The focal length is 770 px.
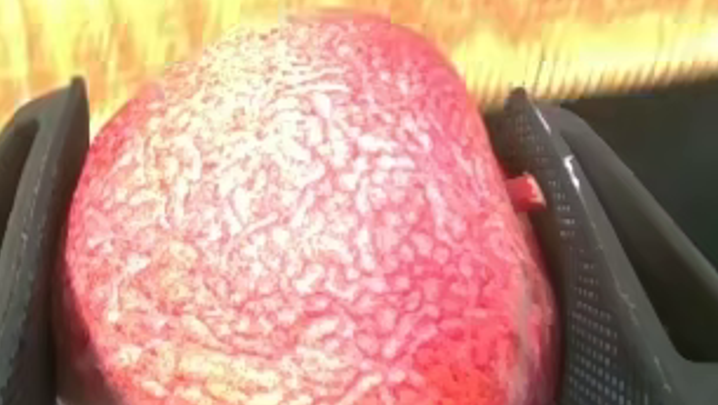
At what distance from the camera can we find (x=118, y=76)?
234 mm

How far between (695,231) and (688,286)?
0.571 ft

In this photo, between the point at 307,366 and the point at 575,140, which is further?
the point at 575,140

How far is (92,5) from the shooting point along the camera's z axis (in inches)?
9.02

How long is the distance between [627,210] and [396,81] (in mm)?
36

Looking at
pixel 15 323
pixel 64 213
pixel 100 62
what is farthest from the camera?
pixel 100 62

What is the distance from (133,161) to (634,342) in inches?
2.48

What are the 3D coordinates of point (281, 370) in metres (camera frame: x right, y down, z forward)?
(-0.009, 0.019, 0.086)

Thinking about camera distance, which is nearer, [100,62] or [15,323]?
[15,323]

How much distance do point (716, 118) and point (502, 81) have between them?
4.18 inches

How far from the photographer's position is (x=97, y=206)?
96mm

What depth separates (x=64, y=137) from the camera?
10.8cm

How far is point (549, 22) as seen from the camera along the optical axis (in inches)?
9.44

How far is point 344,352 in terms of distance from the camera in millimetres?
86

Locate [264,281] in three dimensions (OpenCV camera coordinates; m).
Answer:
(-0.011, 0.009, 0.088)

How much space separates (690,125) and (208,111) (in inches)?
7.81

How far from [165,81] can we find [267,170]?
0.02m

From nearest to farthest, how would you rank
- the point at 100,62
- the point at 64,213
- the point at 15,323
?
the point at 15,323
the point at 64,213
the point at 100,62

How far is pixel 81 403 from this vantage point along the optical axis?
93mm

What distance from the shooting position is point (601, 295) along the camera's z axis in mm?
99

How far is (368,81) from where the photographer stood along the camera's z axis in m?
0.10

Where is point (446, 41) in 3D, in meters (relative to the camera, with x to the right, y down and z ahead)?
(0.026, -0.050, 0.240)

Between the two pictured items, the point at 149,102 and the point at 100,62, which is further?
the point at 100,62
